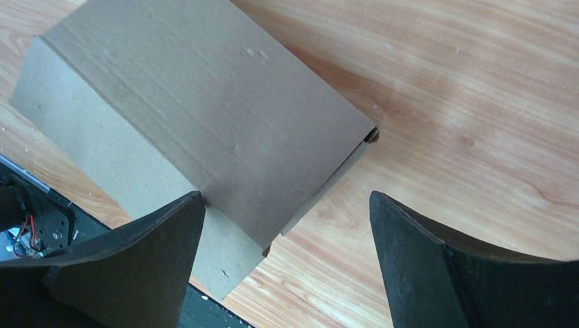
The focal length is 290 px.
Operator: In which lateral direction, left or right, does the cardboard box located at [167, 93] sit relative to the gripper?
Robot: left
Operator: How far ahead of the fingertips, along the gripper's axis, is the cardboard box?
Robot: 1.9 inches
